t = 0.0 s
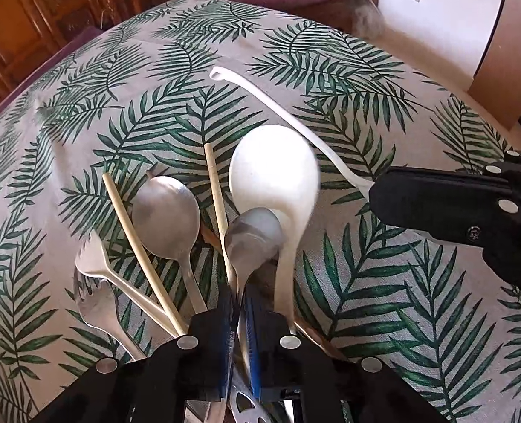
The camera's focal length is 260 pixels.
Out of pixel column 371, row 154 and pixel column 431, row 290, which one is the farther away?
pixel column 371, row 154
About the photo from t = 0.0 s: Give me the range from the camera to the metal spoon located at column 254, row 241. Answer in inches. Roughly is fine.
5 in
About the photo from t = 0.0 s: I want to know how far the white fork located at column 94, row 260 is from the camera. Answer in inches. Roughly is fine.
5 in
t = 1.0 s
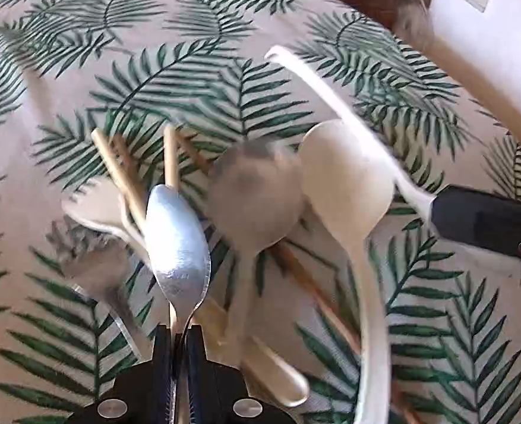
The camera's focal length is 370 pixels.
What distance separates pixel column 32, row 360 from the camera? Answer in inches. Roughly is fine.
5 in
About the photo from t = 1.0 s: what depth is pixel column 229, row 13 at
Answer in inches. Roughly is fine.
12 in
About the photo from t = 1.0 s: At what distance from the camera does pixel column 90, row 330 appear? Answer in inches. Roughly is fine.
5 in
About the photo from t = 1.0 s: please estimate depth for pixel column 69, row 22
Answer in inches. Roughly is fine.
11 in
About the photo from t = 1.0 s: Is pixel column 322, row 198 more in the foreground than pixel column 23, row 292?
no
